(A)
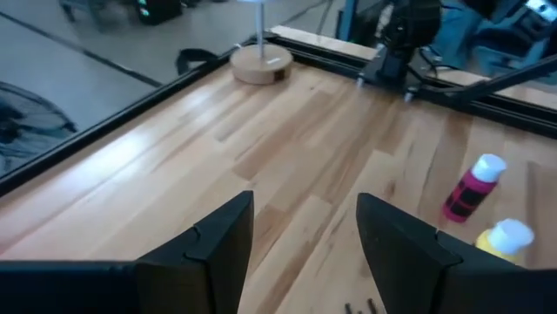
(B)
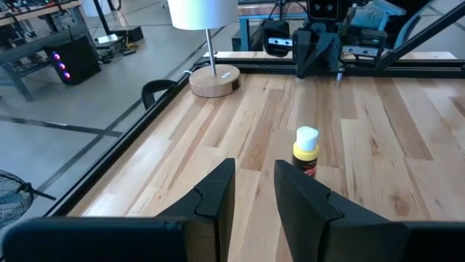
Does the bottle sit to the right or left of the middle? Right.
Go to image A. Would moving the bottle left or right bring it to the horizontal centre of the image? Left.
